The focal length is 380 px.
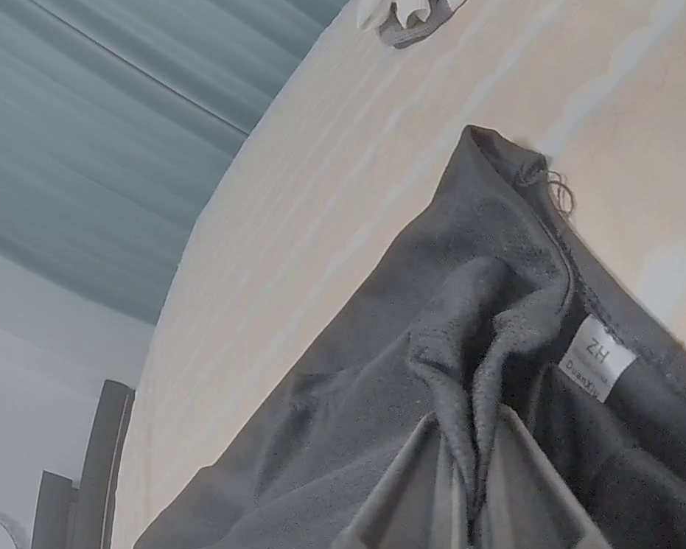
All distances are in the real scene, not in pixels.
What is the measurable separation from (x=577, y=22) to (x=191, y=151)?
1886mm

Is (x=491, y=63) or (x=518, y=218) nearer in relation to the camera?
(x=518, y=218)

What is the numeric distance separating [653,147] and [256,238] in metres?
0.453

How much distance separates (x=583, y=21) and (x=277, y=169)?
1.612ft

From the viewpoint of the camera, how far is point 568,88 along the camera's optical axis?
0.129 metres

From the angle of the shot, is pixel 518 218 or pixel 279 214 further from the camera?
pixel 279 214

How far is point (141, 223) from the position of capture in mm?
2060

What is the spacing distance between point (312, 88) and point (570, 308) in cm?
67.9

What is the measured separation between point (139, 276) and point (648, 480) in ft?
8.609

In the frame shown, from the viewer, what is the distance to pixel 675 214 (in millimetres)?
78

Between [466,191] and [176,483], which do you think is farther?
[176,483]

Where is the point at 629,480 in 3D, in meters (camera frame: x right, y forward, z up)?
(0.058, 0.063, -0.048)

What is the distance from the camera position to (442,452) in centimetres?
7.4

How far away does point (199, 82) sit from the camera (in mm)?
1534

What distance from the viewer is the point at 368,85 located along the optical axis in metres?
0.367

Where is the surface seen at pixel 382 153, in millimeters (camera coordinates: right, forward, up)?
(26, 264, 85)

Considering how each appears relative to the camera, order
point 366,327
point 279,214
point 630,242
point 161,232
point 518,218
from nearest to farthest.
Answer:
point 630,242 → point 518,218 → point 366,327 → point 279,214 → point 161,232

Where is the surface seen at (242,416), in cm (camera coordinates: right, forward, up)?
(-8.2, 30.9, -11.2)

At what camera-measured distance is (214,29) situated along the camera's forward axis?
1372 millimetres

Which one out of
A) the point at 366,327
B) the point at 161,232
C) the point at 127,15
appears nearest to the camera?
the point at 366,327

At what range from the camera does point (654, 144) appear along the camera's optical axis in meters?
0.089

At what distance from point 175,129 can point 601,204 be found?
75.07 inches

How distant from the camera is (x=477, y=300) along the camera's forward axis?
107 millimetres
